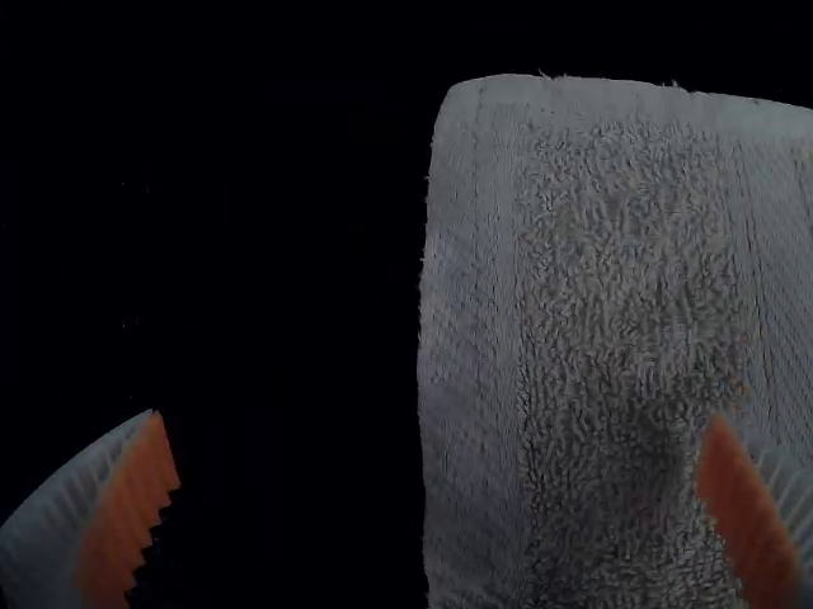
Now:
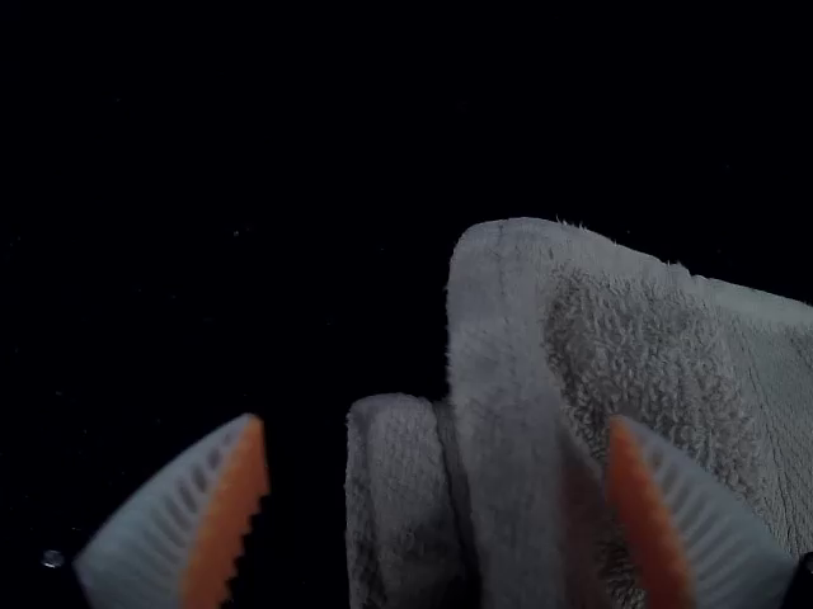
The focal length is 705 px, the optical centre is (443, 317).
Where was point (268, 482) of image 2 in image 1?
moved
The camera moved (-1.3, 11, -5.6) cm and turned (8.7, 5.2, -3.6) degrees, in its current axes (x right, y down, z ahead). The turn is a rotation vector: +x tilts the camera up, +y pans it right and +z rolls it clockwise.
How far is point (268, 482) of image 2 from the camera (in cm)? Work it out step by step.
In image 1: it moved, so can't triangulate
Depth ≈ 12.8 cm
